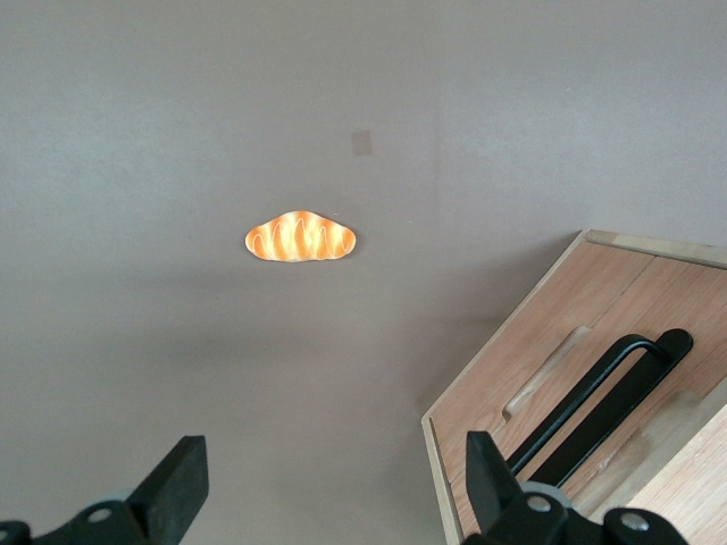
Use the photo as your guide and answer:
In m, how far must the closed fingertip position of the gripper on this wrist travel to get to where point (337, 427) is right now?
0.480

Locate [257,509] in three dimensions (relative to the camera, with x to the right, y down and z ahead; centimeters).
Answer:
(-16.0, 33.8, 64.2)

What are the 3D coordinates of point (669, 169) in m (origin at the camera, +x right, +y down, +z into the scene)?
(0.381, -0.138, 0.551)

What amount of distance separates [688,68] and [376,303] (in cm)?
47.7

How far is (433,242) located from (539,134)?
0.610 ft

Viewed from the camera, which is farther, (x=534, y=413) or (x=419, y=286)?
(x=419, y=286)

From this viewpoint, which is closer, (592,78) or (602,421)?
(602,421)

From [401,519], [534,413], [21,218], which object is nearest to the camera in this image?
[534,413]

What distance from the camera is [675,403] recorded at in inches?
11.59

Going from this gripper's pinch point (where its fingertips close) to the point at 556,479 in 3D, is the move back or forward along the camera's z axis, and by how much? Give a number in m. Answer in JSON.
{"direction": "forward", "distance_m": 0.172}

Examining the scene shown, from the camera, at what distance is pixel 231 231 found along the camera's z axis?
569 mm

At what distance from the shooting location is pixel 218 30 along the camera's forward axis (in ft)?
1.729

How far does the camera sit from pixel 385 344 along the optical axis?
23.39 inches

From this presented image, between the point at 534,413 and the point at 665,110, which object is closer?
the point at 534,413

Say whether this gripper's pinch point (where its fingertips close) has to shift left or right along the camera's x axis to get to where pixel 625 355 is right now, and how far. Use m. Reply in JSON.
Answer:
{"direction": "right", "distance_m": 0.202}

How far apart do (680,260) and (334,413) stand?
44.4 centimetres

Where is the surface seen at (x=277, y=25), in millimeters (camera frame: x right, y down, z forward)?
(-107, -305, 526)

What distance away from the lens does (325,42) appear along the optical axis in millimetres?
529

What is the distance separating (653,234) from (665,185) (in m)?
0.062

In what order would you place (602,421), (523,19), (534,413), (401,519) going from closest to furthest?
(602,421), (534,413), (523,19), (401,519)

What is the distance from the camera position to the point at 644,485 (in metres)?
0.273

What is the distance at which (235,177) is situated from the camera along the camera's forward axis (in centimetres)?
55.7

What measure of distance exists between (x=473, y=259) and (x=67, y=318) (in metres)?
0.549

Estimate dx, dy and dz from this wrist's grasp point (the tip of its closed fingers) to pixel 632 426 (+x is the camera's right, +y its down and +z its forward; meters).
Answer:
(0.203, 0.054, 0.151)

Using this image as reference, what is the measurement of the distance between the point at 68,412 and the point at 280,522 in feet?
1.114

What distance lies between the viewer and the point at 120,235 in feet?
1.875

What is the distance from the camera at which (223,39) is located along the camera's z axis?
52.9cm
